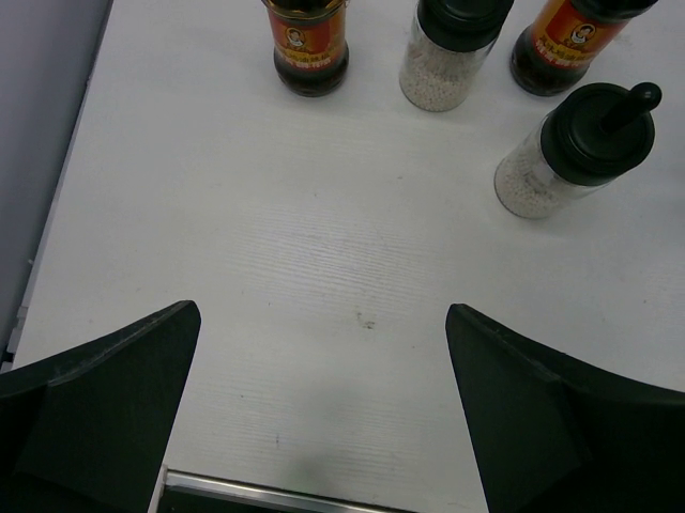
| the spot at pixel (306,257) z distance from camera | 13.8 inches. |
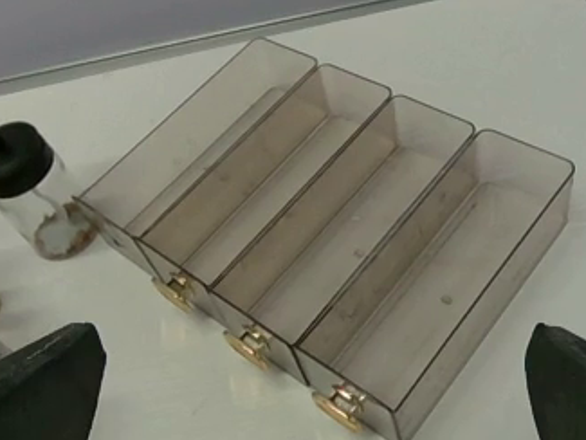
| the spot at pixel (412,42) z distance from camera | 27.3 inches. |
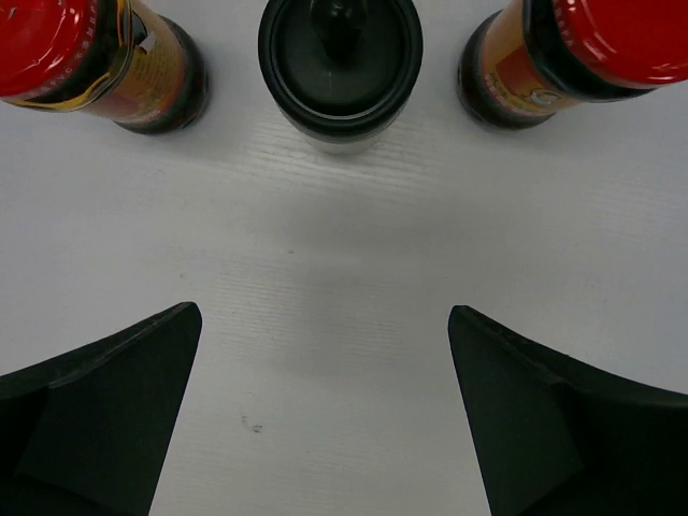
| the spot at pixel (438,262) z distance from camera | 10.9 inches. |
